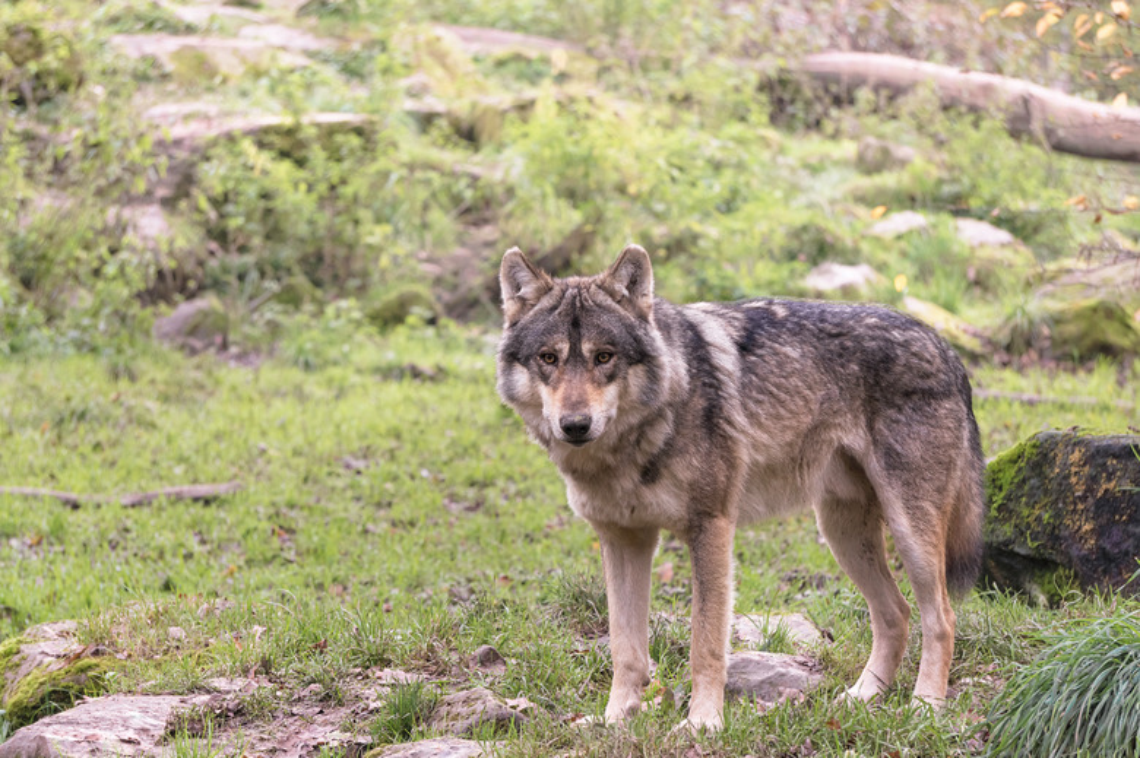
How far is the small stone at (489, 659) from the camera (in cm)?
1050.0
